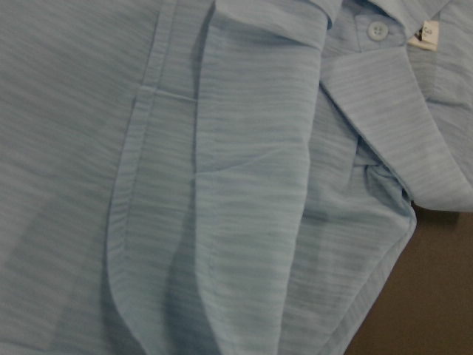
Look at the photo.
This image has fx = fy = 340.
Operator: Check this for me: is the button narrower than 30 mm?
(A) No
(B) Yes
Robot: (B) Yes
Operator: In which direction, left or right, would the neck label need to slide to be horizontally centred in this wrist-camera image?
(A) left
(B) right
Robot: (A) left
